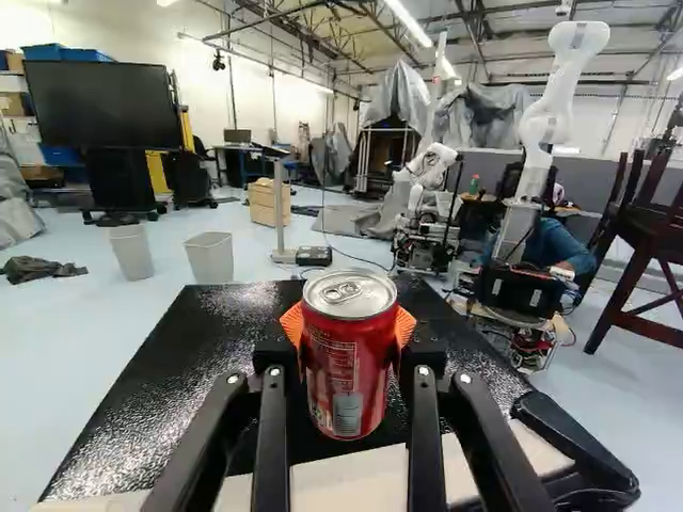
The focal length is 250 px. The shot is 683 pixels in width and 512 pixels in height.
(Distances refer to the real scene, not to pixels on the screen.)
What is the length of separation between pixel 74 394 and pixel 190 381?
1.39m

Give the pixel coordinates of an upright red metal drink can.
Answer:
(348,367)

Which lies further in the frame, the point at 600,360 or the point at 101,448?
the point at 600,360

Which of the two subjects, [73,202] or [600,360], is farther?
[73,202]

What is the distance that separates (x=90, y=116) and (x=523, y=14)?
767.4cm

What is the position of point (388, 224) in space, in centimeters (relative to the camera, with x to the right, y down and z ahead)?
(46.1, -53.2, 319.8)

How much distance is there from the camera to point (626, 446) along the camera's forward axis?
1030 mm

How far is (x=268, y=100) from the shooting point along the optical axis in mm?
6743

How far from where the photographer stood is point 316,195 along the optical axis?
6.21 meters

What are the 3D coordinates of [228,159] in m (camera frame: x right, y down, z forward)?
(-3.100, -2.714, 6.417)

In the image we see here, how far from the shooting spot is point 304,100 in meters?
7.57

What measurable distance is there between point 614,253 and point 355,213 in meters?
3.20

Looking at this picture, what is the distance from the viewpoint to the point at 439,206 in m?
2.38

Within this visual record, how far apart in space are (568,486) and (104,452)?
0.40 meters

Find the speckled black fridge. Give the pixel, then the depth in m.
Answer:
[149, 395], 0.265 m

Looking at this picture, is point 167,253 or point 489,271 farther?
point 167,253

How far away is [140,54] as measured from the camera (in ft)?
14.89

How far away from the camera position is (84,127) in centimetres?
273.1

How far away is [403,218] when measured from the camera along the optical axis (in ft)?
7.92
